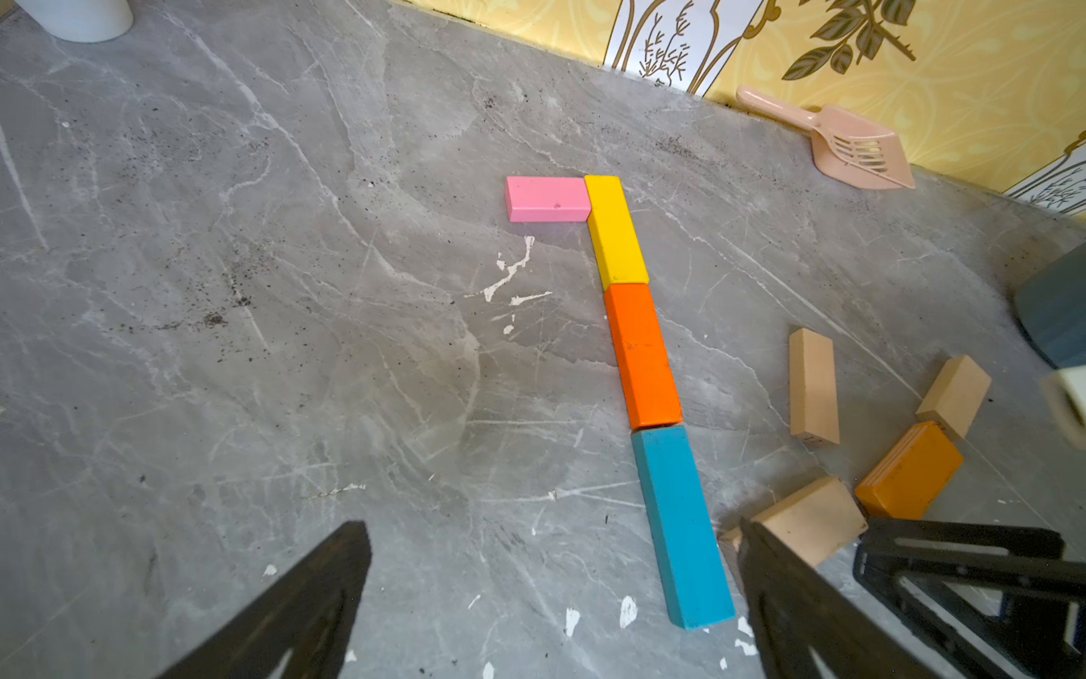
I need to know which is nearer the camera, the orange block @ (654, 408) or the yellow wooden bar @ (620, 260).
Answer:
orange block
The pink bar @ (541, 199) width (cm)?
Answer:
3.2
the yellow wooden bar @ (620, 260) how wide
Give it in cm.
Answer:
3.3
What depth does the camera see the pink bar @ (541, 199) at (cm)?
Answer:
27.2
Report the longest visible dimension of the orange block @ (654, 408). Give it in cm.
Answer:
9.0
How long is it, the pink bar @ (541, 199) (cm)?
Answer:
6.2
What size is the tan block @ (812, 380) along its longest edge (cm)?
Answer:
7.7
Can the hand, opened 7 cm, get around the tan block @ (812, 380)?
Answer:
yes
